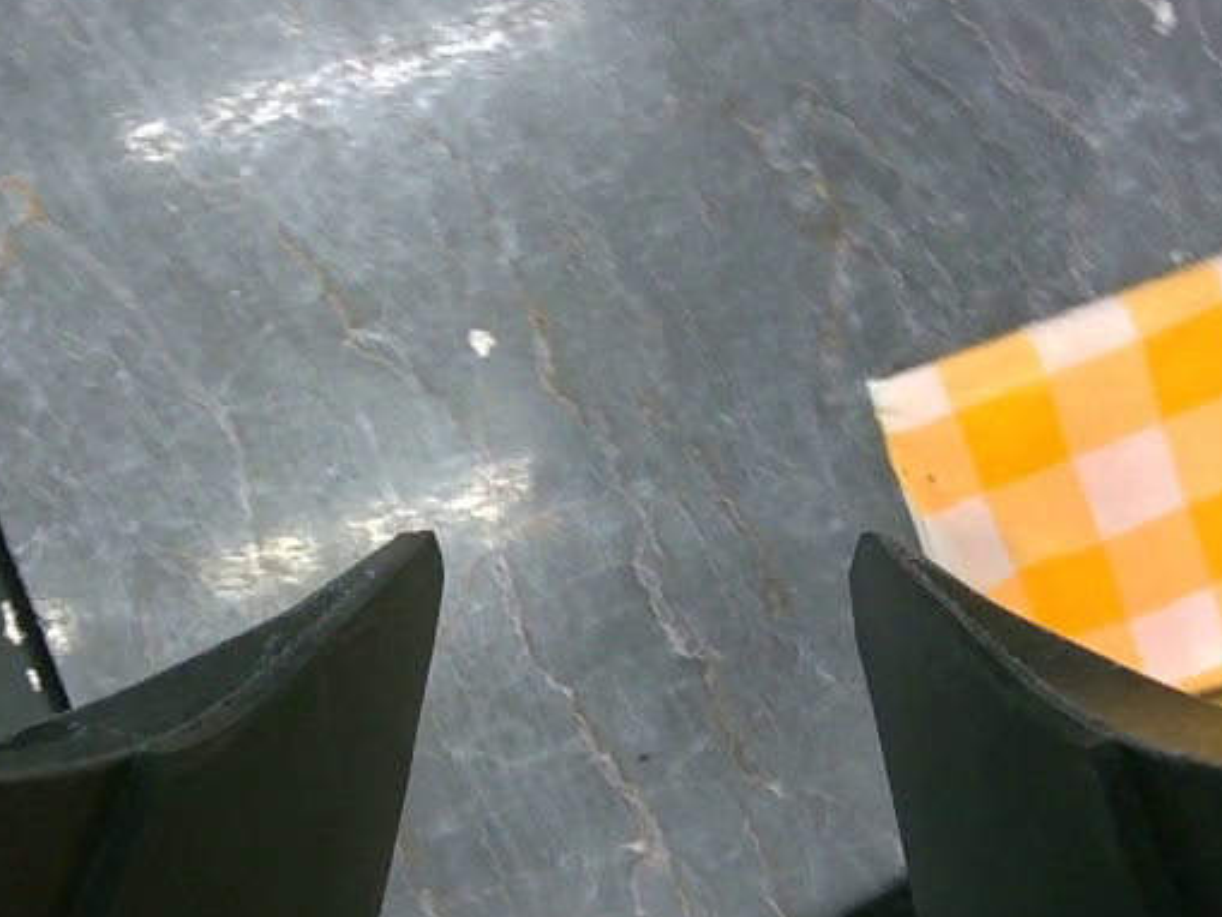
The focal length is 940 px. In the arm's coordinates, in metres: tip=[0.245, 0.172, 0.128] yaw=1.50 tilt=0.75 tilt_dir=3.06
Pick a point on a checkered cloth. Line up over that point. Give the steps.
Checkered cloth: at (1203, 450)
Spot straight below the gripper: (646, 455)
Gap right in the picture ≈ 0.153 m
Gap up in the picture ≈ 0.002 m
Picture right, in the arm's axes = (cos(yaw), sin(yaw)) = (cos(1.50), sin(1.50)) = (0.071, 0.997)
Picture up, in the arm's axes = (-sin(yaw), cos(yaw)) = (-0.997, 0.071)
Move = gap right × picture right + gap up × picture up = 0.153 × (0.071, 0.997) + 0.002 × (-0.997, 0.071) = (0.009, 0.153) m
New position = tip + move = (0.245, 0.172) + (0.009, 0.153) = (0.254, 0.325) m
Distance to move = √(0.009² + 0.153²) = 0.153 m
Lined up before the move (within 0.02 m)? 0.153 ≥ 0.02, so no
